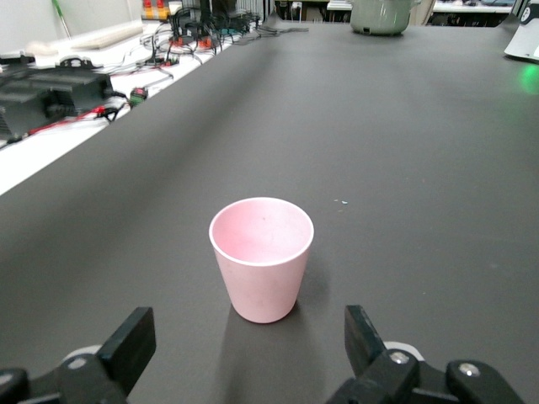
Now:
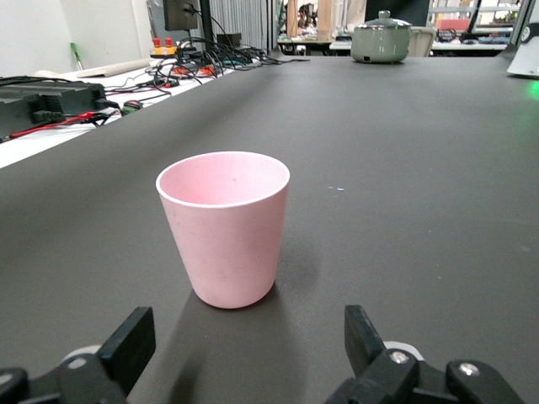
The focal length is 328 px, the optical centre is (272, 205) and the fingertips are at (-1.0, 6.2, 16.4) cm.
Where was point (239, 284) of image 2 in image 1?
[272, 308]
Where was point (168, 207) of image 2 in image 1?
[222, 260]
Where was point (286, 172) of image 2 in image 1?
[310, 225]
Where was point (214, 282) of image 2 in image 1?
[254, 307]
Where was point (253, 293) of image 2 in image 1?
[281, 312]
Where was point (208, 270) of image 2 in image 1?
[250, 301]
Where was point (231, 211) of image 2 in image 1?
[273, 268]
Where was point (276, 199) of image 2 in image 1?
[304, 255]
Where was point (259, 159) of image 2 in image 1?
[286, 208]
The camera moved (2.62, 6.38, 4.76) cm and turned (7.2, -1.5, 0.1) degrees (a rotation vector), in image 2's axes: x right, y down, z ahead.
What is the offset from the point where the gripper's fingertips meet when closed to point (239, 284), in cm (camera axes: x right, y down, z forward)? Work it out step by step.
Same point in image 1: (272, 308)
Lens distortion: small
Corrected for the turn = (272, 308) rotated by (-7.2, 1.5, -0.1) degrees = (281, 355)
Parallax in y = 355 - 284 = 71 px
Pixels from centre = 355 - 205 = 150 px
Depth = (focal length * move down - pixels from centre * move ahead) / parallax = (328 * 6.38 - 150 * 4.76) / 71 = (2092.64 - 714) / 71 = 1378.64 / 71 = 19.4 cm
Right of the camera = (x - centre x) * depth / focal length = (239 - 272) * 19.4 / 328 = -2.0 cm
Down from the camera = (y - centre y) * depth / focal length = (284 - 205) * 19.4 / 328 = 4.7 cm
Offset = (right, down, depth) - fingertips = (-2.0, 4.7, 19.4) - (-1.0, 6.2, 16.4) = (-1.0, -1.5, 3.0) cm
Between the fingers? no
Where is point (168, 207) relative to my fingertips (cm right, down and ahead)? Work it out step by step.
Same point in image 1: (222, 260)
Lens distortion: small
Corrected for the turn = (222, 260) rotated by (-7.2, 1.5, -0.1) degrees = (230, 303)
Parallax in y = 303 - 207 = 96 px
Pixels from centre = 303 - 205 = 98 px
Depth = (focal length * move down - pixels from centre * move ahead) / parallax = (328 * 6.38 - 98 * 4.76) / 96 = (2092.64 - 466.48) / 96 = 1626.16 / 96 = 16.9 cm
Right of the camera = (x - centre x) * depth / focal length = (168 - 272) * 16.9 / 328 = -5.4 cm
Down from the camera = (y - centre y) * depth / focal length = (207 - 205) * 16.9 / 328 = 0.1 cm
Offset = (right, down, depth) - fingertips = (-5.4, 0.1, 16.9) - (-1.0, 6.2, 16.4) = (-4.4, -6.1, 0.5) cm
Between the fingers? no
